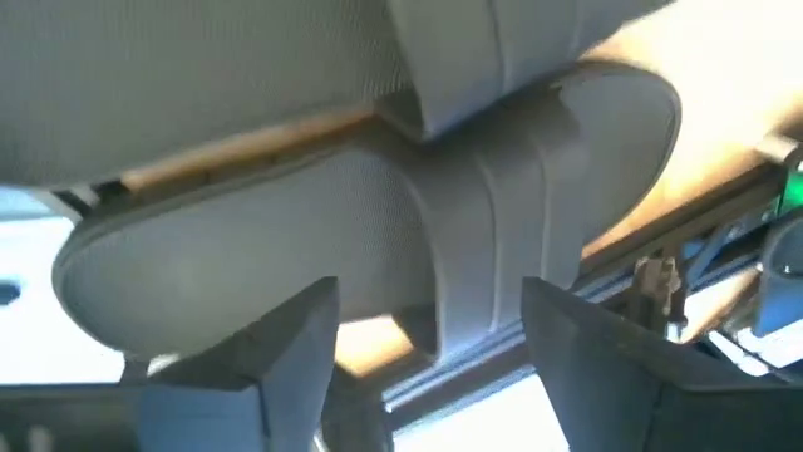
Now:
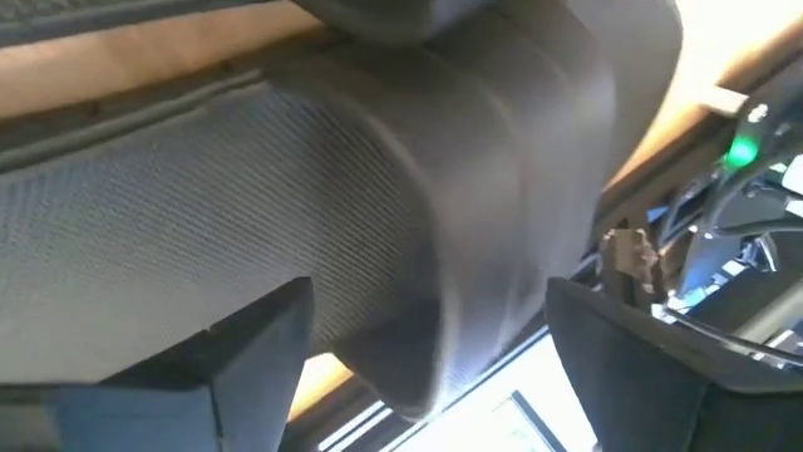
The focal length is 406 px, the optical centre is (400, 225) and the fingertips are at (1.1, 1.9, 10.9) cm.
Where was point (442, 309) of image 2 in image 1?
[436, 292]
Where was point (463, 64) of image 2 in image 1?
[466, 142]
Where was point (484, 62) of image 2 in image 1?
[482, 139]
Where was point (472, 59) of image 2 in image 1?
[475, 138]
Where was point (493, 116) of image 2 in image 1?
[478, 173]
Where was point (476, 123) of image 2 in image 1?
[465, 178]
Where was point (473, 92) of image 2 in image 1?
[466, 160]
